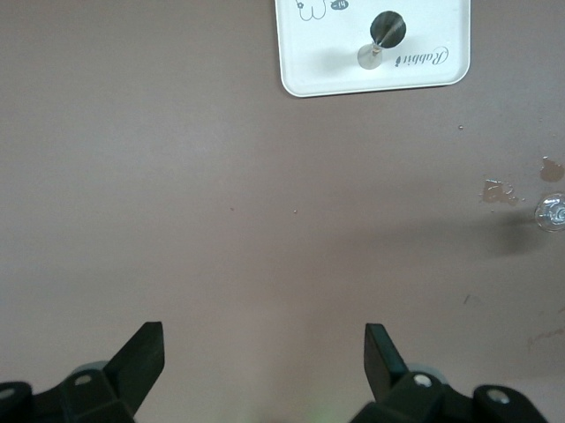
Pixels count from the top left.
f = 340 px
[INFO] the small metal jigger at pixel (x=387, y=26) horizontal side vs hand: Right
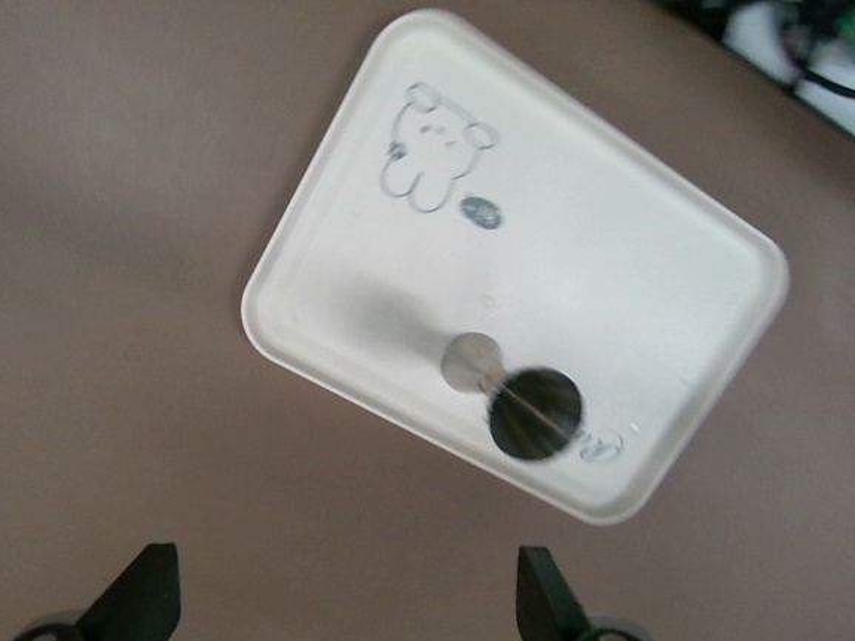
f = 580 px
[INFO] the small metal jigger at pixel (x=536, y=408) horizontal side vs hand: Right
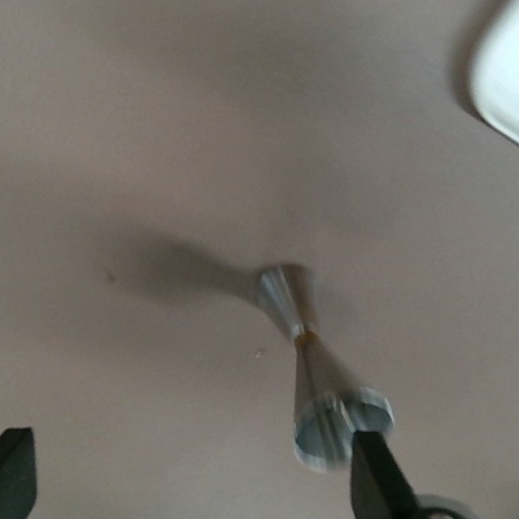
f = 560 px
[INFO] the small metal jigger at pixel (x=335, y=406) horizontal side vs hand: Right
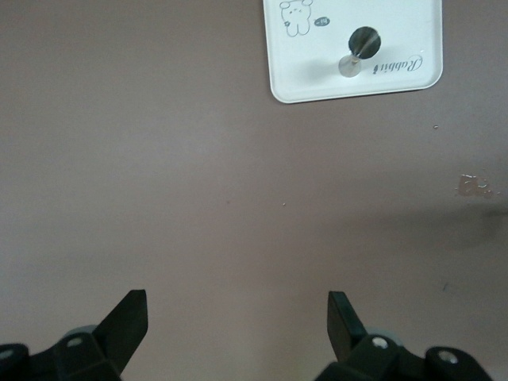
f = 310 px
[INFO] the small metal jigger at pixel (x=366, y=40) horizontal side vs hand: Right
